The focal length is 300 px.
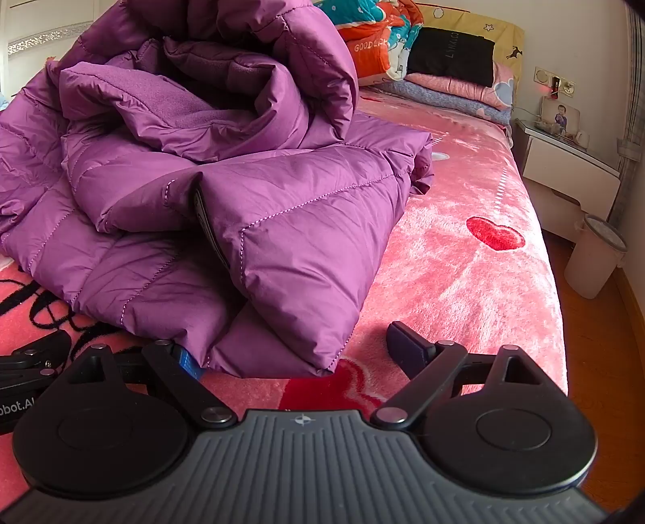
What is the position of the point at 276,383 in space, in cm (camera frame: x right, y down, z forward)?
(-1.2, 5.4, 11.5)

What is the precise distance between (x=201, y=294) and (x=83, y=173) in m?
0.116

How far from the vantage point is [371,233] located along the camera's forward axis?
138 millimetres

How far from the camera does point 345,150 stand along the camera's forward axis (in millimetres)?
167

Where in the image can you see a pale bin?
(594, 258)

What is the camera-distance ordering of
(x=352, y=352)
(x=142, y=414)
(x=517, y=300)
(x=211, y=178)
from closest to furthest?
(x=142, y=414), (x=211, y=178), (x=352, y=352), (x=517, y=300)

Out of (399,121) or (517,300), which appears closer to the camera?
(517,300)

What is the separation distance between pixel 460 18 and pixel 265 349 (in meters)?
1.669

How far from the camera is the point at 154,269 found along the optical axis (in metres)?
0.131

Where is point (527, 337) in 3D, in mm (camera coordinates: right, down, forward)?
(122, 47, 128)

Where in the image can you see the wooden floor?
(600, 394)

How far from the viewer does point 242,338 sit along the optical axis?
102 mm

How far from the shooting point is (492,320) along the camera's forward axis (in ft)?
0.456

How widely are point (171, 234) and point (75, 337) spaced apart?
8.4 centimetres

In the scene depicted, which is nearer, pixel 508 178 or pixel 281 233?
pixel 281 233

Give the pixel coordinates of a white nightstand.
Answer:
(565, 181)

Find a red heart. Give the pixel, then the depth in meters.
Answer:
[496, 232], 0.215 meters

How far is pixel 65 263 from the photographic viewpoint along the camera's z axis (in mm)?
131

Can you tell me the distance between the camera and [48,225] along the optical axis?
145 millimetres

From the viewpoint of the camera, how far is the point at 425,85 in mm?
970

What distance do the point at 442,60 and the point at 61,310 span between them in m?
1.280
